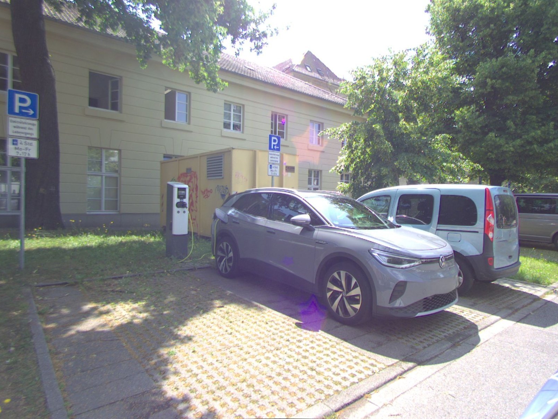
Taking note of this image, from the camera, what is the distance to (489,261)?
17.6 feet

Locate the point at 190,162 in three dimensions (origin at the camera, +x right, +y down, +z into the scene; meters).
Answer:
(-2.94, -1.52, 11.55)

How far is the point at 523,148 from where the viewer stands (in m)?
13.9

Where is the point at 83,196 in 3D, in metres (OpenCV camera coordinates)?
(-8.23, -0.55, 14.73)

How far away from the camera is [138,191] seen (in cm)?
1610

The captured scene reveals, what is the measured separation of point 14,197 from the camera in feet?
44.3

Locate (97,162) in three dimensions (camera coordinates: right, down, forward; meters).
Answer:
(-8.07, -1.99, 15.48)

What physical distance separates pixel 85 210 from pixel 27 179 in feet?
11.2

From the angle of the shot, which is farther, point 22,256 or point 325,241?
point 22,256

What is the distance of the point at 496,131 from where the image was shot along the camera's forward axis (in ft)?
42.2

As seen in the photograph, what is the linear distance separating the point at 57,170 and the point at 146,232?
4.86 m

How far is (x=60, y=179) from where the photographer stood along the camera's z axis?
1417cm

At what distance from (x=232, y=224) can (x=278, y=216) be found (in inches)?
33.3

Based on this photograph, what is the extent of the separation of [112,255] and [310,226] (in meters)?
4.77

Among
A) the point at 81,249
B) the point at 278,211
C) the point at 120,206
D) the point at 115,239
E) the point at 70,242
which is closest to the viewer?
the point at 278,211

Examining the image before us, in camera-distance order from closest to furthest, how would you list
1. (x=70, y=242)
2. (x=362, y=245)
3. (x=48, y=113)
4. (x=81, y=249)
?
(x=362, y=245)
(x=81, y=249)
(x=70, y=242)
(x=48, y=113)

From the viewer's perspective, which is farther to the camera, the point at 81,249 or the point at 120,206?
the point at 120,206

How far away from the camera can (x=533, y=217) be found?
40.6 ft

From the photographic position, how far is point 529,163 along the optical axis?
13.6m

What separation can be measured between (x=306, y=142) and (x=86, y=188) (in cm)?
1306

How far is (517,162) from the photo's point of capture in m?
14.0

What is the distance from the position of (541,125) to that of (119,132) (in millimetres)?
17288

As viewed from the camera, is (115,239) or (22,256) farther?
(115,239)
